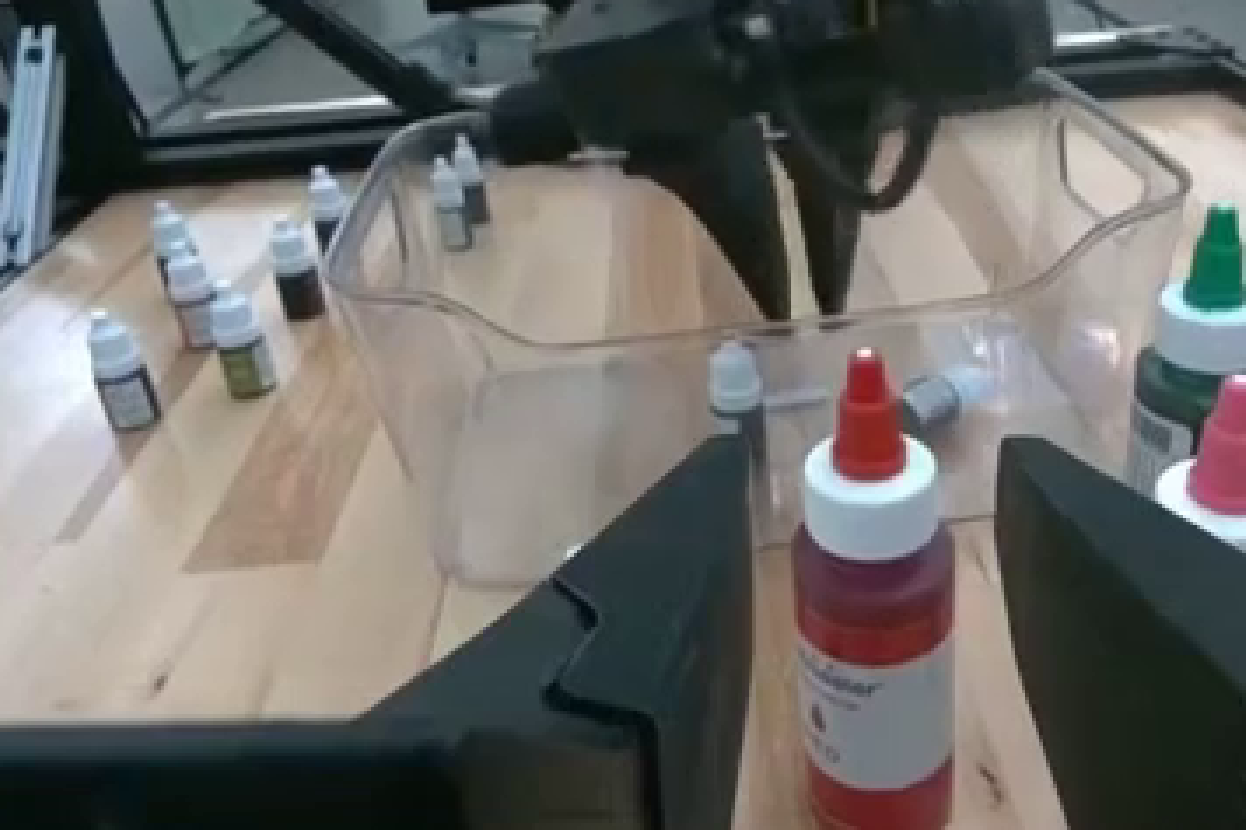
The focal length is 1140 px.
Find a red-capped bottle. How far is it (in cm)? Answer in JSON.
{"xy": [876, 562], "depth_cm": 22.3}
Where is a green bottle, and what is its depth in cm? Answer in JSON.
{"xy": [1209, 341], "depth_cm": 28.3}
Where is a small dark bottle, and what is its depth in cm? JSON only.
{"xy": [292, 257], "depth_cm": 52.9}
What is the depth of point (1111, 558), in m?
0.079
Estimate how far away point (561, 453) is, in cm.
34.4
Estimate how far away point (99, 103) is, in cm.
67.9
